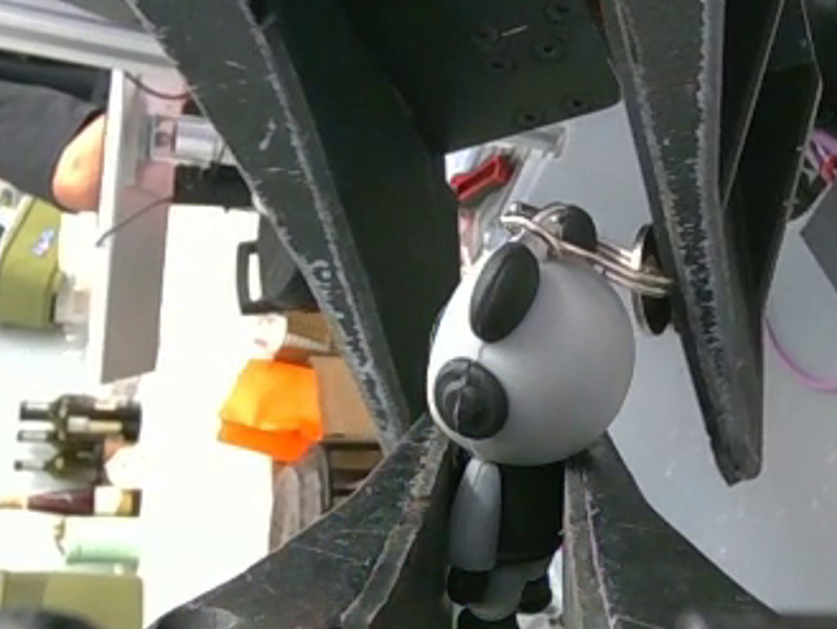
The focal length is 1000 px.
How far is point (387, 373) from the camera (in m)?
0.149
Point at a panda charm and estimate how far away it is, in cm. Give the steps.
Position in the image: (527, 383)
Edges: (447, 590), (568, 260)
Span in the image = √((568 − 447)² + (590 − 260)²) = 351 px
Real span ≈ 4.0 cm
Depth = focal length × real span ÷ span in the image = 1000 × 4.0 ÷ 351 = 11.4 cm
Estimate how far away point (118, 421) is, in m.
2.635
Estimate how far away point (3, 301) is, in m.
2.831
